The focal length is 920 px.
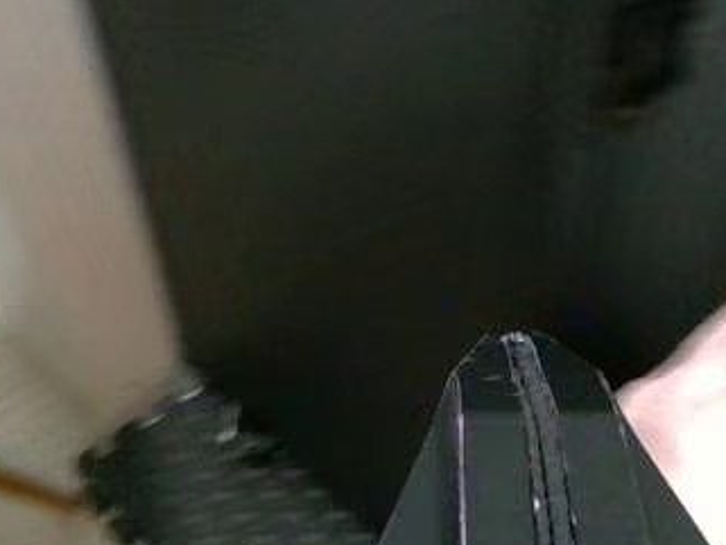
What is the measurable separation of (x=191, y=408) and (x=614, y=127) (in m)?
0.773

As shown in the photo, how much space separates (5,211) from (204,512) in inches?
15.17

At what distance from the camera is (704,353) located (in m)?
0.434

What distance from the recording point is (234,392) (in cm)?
106.3

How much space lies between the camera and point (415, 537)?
78 mm

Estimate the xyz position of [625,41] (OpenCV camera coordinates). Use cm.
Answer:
(12.5, -11.0, 42.4)

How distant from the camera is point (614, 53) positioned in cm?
42.4

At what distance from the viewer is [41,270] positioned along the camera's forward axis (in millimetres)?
896

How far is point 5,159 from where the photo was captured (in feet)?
2.745

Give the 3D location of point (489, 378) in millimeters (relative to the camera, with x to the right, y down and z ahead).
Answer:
(13, 11, 91)

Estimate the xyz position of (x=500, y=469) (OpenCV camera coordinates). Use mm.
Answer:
(12, 17, 79)

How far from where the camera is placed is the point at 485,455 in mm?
80

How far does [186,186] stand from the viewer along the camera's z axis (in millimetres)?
844

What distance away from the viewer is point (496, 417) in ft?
0.278
